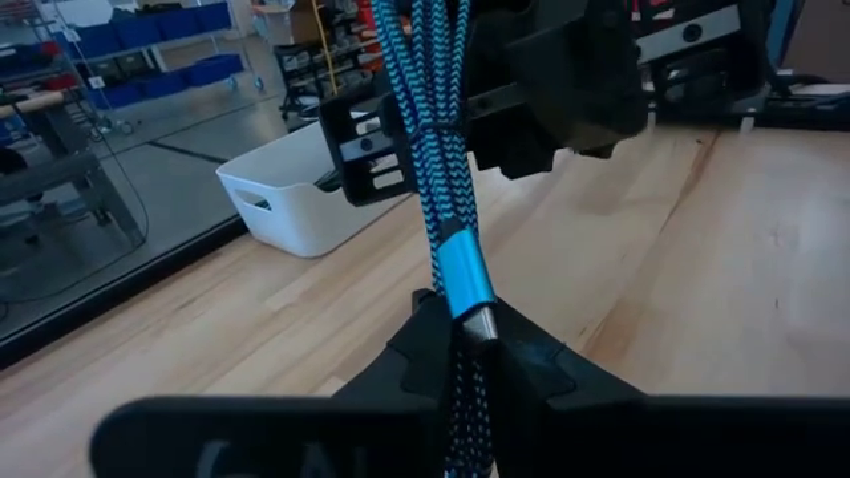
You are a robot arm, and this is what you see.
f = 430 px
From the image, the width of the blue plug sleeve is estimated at 0.4 inches.
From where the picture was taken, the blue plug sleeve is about 3.9 inches away.
